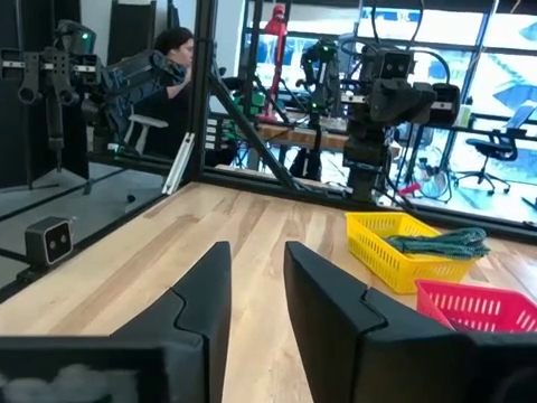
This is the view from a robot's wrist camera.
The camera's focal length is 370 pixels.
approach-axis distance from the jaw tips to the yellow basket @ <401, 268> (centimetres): 28.6
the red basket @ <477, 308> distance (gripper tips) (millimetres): 376
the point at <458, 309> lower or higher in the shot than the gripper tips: lower
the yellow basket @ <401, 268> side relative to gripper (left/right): right
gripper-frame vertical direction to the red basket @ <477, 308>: down
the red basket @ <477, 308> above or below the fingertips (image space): below
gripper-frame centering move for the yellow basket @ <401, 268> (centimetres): 19.5 right and 17.6 down
